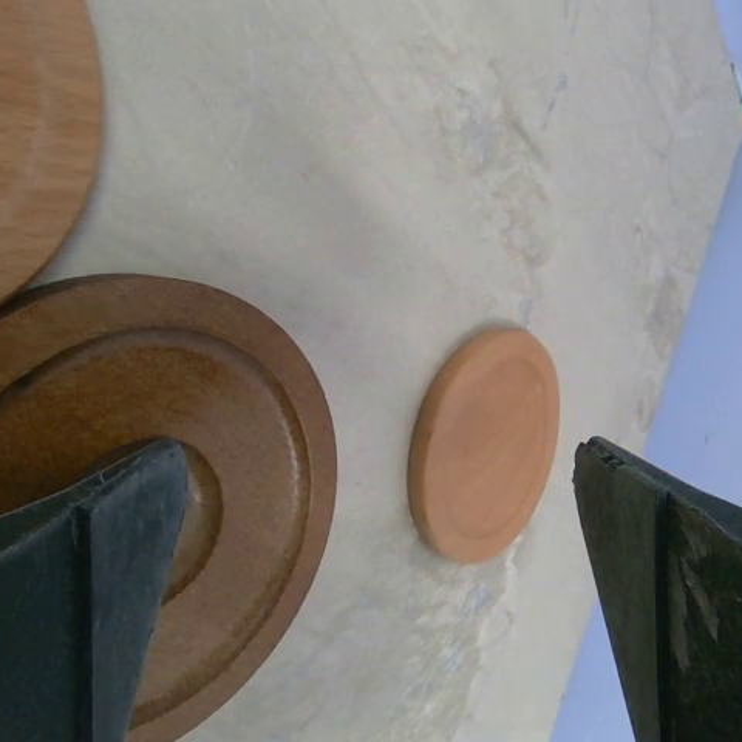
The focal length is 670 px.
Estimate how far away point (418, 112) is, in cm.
19.8
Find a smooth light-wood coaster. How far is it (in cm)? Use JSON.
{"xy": [487, 418], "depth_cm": 24.3}
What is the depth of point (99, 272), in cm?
13.7
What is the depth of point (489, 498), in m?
0.253
